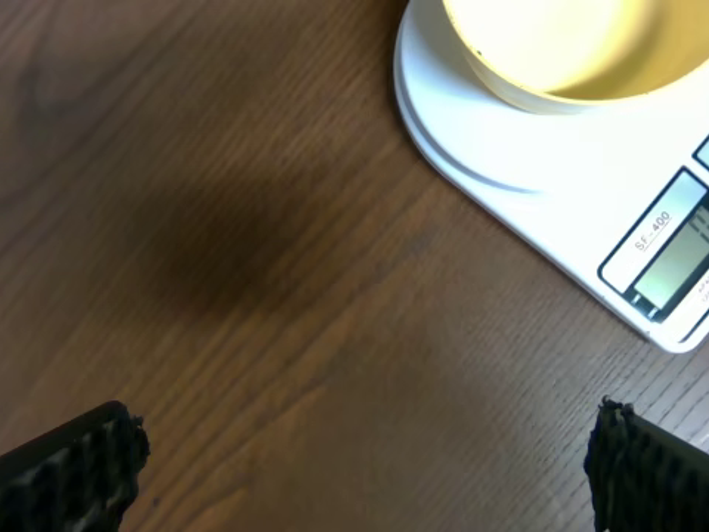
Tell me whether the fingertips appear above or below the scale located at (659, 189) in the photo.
below
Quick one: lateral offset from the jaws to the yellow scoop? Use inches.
right 3.6
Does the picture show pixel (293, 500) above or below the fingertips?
below
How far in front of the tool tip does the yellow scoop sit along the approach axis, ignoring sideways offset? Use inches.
6.6
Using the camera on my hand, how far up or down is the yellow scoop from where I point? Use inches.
up 2.4
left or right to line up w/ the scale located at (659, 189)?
right
